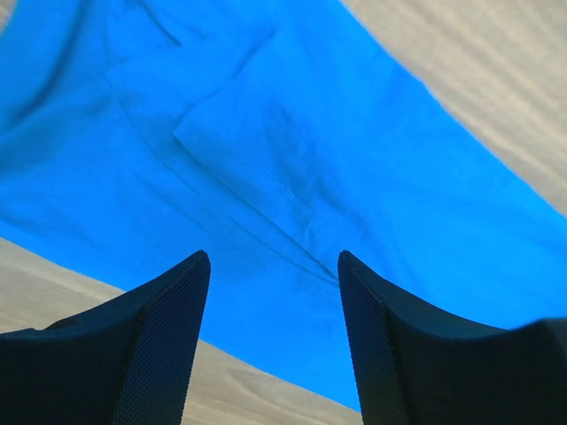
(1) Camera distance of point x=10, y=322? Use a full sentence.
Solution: Relative to the camera, point x=10, y=322 sits at a depth of 205 mm.
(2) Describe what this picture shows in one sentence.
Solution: A bright blue cloth with some folds and creases lies on a light wood-grain surface, with two black gripper fingers at the bottom of the view.
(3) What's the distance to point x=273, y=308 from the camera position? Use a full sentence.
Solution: Point x=273, y=308 is at a depth of 233 mm.
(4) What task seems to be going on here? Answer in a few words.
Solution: Probably folding or flattening a cloth
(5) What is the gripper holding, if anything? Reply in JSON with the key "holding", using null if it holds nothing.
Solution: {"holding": null}
